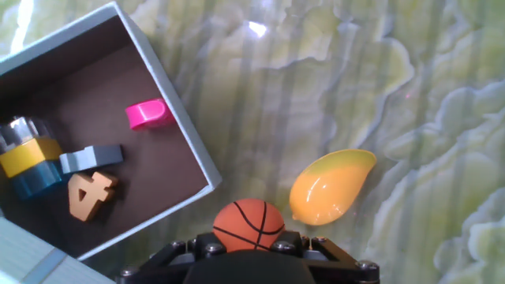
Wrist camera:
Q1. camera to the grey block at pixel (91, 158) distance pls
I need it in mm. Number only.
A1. 279

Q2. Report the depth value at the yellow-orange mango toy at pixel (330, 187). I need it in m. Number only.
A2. 0.281

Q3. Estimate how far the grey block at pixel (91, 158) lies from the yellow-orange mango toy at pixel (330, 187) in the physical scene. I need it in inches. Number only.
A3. 7.4

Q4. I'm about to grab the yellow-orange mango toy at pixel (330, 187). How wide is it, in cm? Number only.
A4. 4.6

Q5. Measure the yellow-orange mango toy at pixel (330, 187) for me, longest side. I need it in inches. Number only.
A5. 2.7

